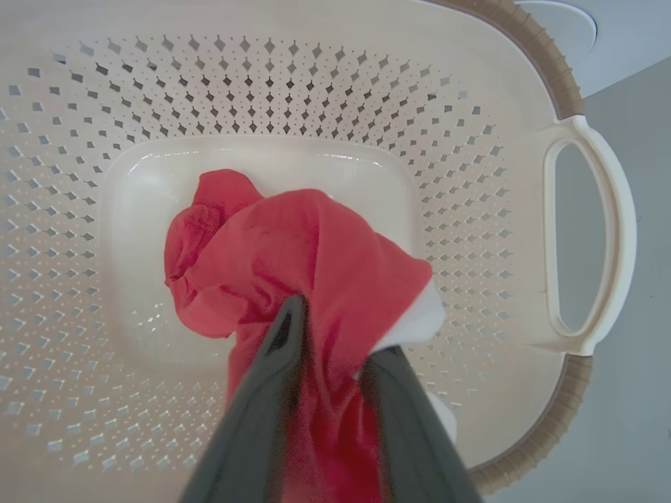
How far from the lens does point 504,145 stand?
159mm

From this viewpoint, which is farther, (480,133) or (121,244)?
(121,244)

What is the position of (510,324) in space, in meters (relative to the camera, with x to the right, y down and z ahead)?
(0.083, 0.035, 0.161)

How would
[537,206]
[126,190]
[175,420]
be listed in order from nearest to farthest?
[537,206] → [175,420] → [126,190]

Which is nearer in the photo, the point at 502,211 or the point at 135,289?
the point at 502,211

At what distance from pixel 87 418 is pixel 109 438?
1.9 centimetres

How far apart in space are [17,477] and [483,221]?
0.241 meters

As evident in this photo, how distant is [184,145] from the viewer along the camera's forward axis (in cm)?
24.5

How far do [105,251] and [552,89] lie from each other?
0.901 feet

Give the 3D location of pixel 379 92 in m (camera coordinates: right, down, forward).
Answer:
(0.026, -0.093, 0.198)

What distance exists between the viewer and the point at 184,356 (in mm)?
246

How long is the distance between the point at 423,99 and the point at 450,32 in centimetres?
4.1

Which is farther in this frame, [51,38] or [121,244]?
[121,244]

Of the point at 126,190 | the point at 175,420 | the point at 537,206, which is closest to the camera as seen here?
the point at 537,206

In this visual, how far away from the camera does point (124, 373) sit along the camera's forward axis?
0.719 feet

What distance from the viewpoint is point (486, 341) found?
0.563 ft

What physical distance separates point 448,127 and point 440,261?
3.01 inches

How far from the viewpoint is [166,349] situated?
245 mm

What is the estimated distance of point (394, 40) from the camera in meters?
0.164

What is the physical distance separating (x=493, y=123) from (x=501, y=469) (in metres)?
0.149

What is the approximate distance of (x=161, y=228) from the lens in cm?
24.7

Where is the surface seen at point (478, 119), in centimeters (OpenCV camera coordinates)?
(7.0, -6.5, 16.5)

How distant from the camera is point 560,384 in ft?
0.440
